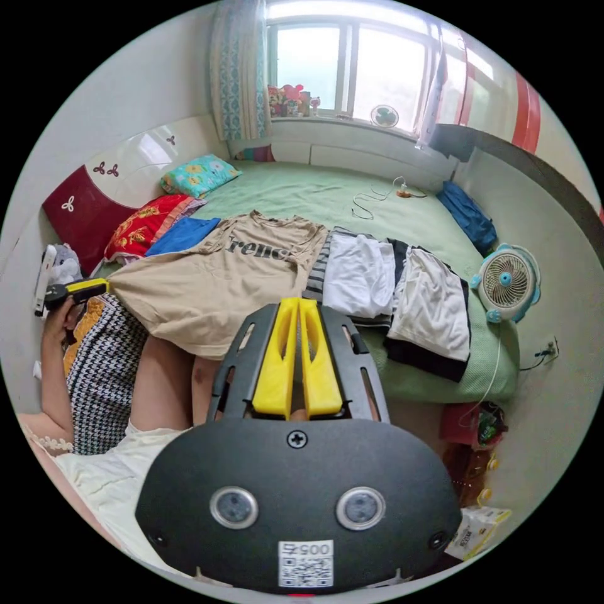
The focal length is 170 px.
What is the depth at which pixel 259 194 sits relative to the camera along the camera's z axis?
828 millimetres

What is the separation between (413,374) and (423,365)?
0.116 ft

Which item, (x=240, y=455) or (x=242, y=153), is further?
(x=242, y=153)

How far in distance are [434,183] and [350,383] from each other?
1773 mm

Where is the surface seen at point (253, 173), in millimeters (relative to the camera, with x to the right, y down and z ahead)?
(-373, -963, 1049)

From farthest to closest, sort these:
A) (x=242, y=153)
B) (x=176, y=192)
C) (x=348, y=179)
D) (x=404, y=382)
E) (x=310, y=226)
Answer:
(x=242, y=153) → (x=348, y=179) → (x=176, y=192) → (x=310, y=226) → (x=404, y=382)

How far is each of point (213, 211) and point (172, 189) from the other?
399 millimetres

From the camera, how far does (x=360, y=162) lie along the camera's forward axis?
3.635 feet

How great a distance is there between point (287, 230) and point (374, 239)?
1.041 feet

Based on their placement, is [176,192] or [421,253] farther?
[176,192]

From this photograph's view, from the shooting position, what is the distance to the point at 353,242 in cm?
50.9

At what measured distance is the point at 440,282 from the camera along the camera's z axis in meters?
0.382

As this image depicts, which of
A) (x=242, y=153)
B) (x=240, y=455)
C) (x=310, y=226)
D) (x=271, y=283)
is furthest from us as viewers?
(x=242, y=153)

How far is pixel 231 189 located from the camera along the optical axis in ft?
2.968

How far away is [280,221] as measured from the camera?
2.179 feet

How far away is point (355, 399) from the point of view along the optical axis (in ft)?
0.197

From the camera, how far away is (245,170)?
110.0cm

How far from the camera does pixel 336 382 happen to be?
0.068 meters

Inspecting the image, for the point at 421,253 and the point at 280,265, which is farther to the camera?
the point at 280,265

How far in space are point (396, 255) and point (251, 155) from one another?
1599mm

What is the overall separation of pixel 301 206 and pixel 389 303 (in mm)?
632

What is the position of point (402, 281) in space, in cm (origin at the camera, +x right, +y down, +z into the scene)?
(26.7, -6.5, 43.2)

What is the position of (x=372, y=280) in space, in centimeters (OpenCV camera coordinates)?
(17.6, -6.3, 43.1)
